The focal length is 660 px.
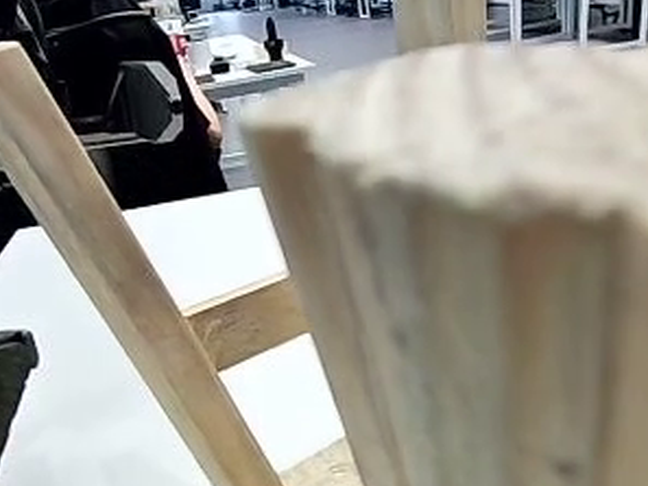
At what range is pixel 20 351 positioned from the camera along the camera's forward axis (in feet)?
0.296

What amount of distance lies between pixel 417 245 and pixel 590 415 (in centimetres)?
1.7

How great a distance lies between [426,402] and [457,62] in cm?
2.6

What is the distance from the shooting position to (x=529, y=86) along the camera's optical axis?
5.0cm

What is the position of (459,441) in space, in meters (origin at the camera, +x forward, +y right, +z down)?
(0.049, 0.010, 0.015)

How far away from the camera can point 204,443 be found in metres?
0.215

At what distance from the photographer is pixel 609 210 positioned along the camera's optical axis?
0.043 m

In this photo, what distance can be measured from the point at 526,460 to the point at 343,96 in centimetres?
3.0

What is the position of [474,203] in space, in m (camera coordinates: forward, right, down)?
(0.044, 0.010, -0.002)

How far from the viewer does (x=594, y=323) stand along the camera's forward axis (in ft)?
0.142

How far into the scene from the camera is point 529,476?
0.154 ft

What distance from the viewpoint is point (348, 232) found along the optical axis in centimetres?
4.9

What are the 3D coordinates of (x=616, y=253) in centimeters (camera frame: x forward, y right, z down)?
(4.3, 1.9, 0.1)

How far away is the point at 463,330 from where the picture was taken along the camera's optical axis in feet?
0.151

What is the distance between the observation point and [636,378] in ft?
0.142

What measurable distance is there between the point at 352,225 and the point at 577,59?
21 mm
